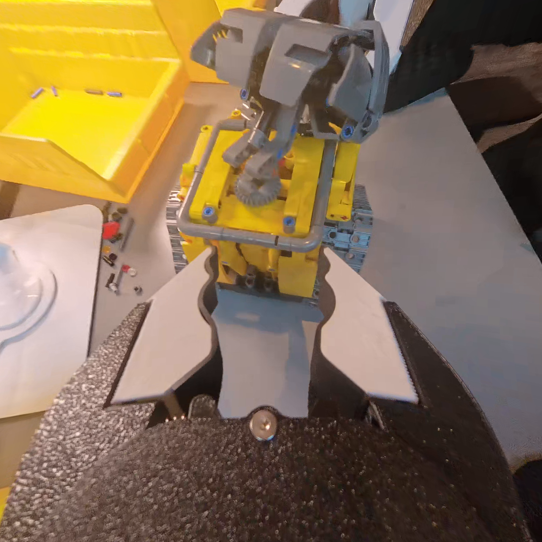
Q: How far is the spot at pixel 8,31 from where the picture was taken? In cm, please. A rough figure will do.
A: The camera is 33 centimeters from the spot at pixel 8,31.
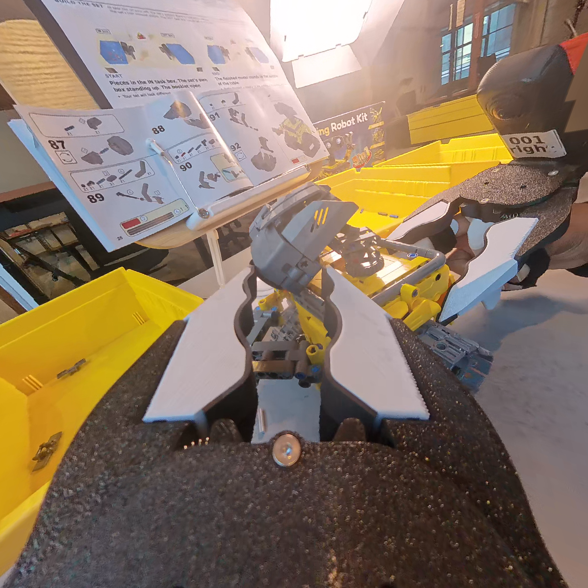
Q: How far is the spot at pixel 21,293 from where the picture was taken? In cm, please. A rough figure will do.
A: The camera is 243 centimeters from the spot at pixel 21,293.
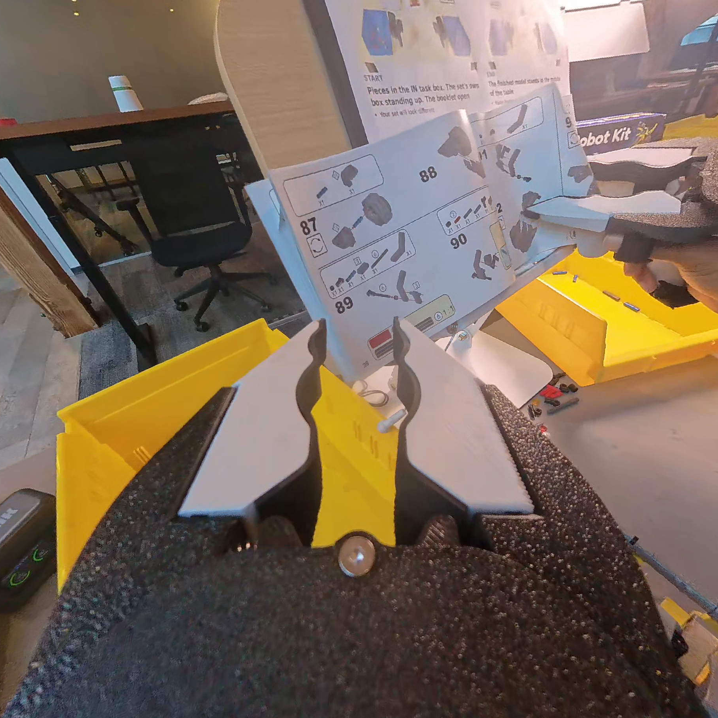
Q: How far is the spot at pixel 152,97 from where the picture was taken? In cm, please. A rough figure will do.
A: The camera is 269 centimeters from the spot at pixel 152,97.
